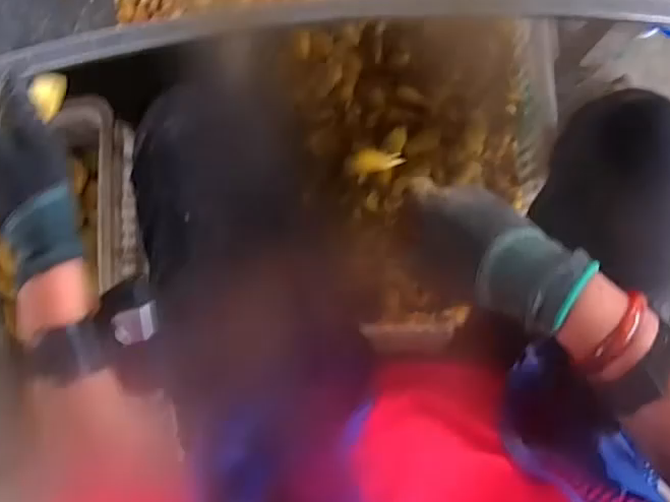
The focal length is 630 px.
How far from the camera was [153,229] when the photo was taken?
1.628 feet

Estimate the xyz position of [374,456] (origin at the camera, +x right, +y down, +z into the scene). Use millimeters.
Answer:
(18, 105, 309)

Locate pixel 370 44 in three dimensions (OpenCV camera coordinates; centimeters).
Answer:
(3.6, -25.5, 74.3)

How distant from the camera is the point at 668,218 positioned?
0.440 meters

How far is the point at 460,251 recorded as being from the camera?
390 millimetres

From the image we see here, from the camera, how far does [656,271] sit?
1.446 feet

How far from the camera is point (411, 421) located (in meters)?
0.364

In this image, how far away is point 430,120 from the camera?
740 millimetres

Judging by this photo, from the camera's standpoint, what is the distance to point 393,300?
0.796 metres

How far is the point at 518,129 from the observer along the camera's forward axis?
0.754 metres

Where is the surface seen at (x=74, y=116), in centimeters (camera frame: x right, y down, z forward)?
(-31.5, -16.4, 69.1)

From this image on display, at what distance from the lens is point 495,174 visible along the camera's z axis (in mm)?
775
